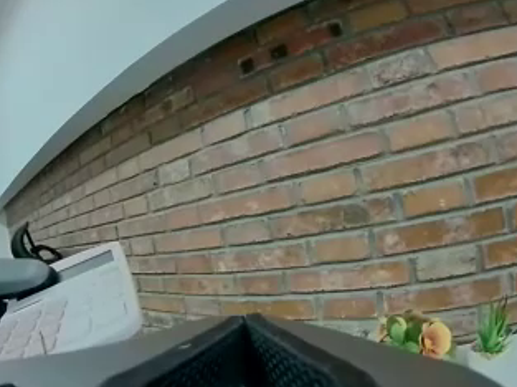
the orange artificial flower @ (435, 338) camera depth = 0.246 m
